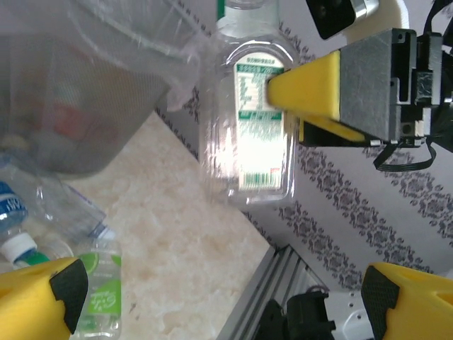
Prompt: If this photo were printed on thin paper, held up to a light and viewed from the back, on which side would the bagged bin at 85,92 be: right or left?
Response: right

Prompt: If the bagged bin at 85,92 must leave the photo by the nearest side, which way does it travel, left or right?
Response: left

